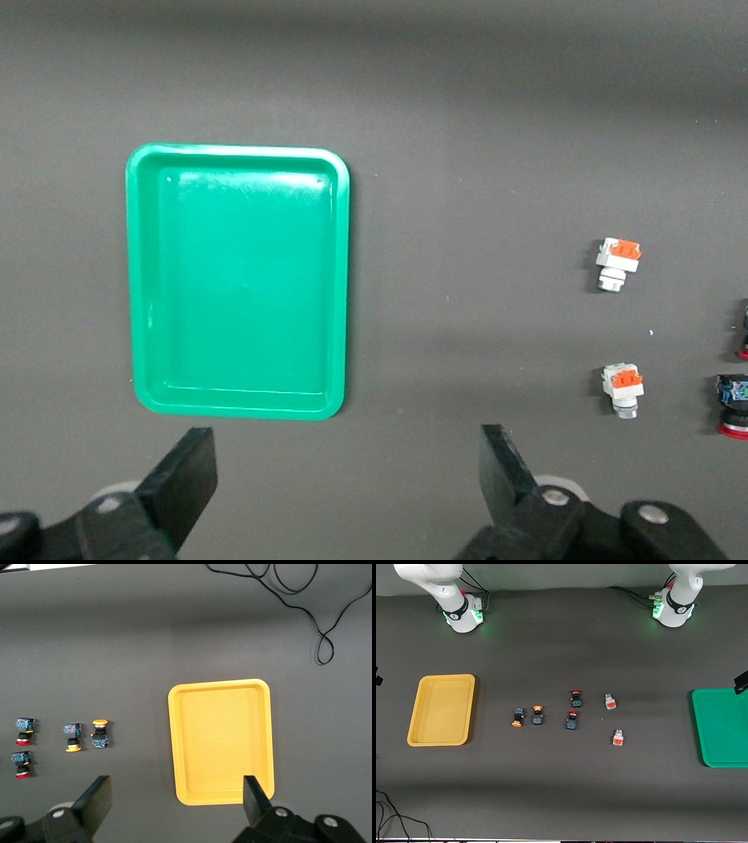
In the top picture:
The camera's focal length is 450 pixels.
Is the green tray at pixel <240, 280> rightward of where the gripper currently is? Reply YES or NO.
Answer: NO
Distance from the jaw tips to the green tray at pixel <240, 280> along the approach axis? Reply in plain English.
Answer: The approach depth from the fingertips to the green tray at pixel <240, 280> is about 16.1 in.
